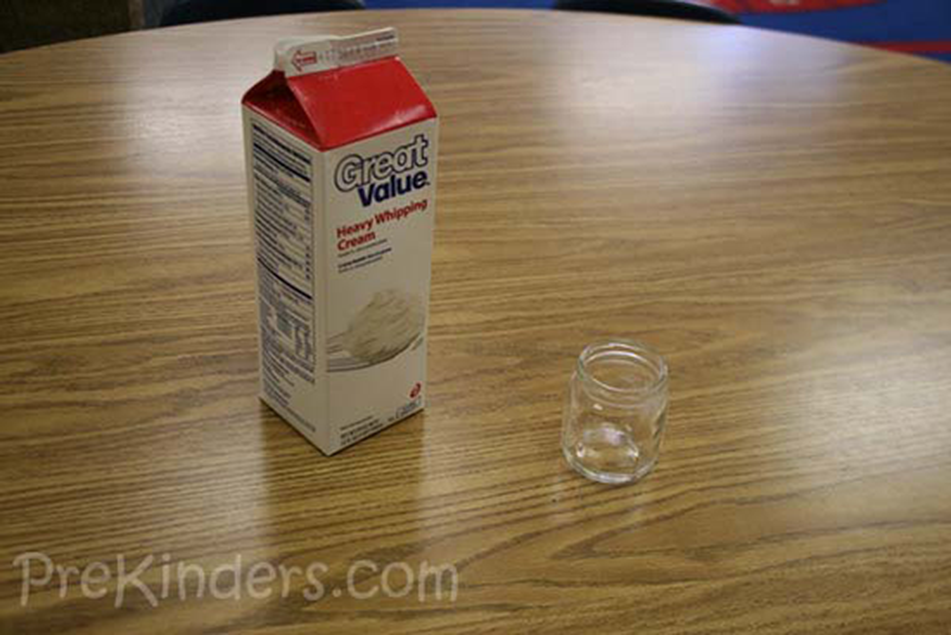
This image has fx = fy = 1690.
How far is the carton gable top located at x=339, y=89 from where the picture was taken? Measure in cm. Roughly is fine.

Its depth is about 81 centimeters.

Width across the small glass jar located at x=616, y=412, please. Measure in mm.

56 millimeters

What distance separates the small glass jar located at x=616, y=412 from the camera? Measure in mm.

It's roughly 920 millimeters from the lens.

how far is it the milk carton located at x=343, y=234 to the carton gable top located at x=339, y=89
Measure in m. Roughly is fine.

~0.07 meters

